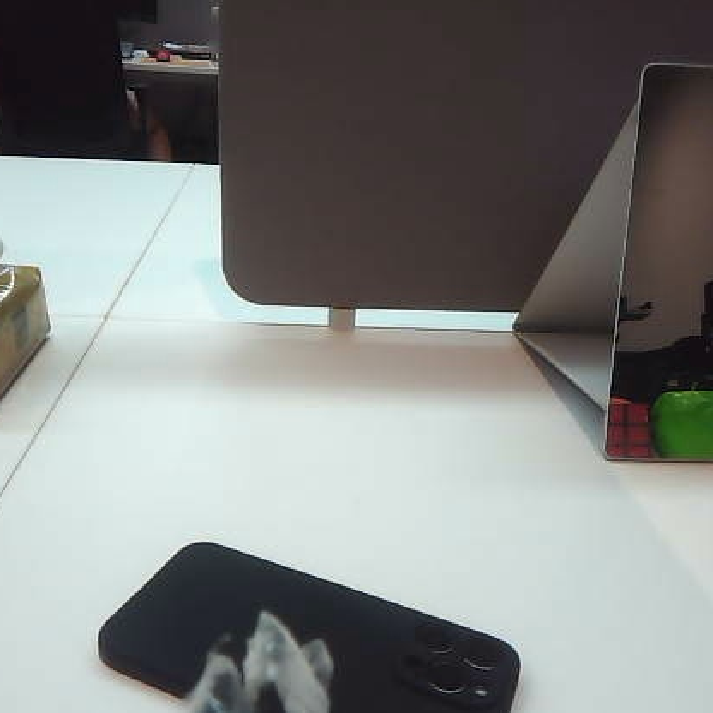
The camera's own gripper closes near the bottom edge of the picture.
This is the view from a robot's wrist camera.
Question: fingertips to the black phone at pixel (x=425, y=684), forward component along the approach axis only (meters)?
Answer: 0.144 meters.

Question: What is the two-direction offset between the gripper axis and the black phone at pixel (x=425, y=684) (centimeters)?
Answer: 4.9 centimeters to the right and 16.3 centimeters down.

